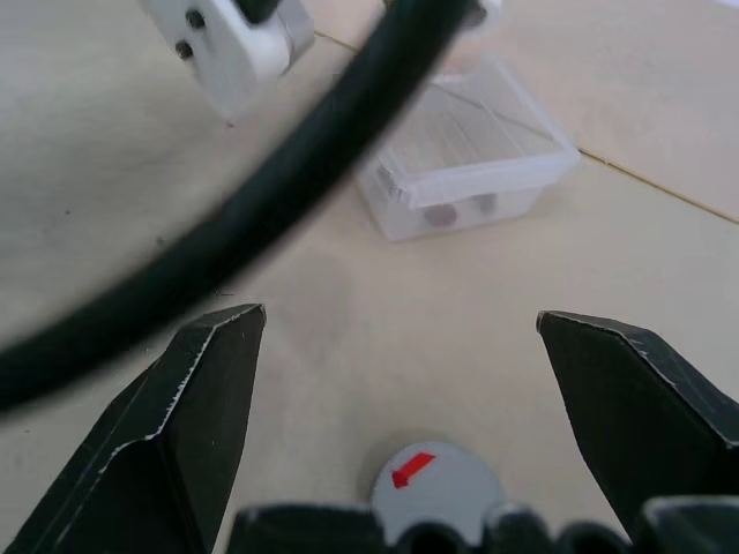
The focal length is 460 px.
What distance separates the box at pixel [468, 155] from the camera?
Approx. 10.5 inches.
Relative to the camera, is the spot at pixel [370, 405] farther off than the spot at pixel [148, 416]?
Yes.
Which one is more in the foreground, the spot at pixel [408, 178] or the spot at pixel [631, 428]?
The spot at pixel [631, 428].
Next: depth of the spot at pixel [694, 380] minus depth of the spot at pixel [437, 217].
Approx. -6.4 inches.
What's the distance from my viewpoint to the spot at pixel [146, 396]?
Approx. 2.5 inches.
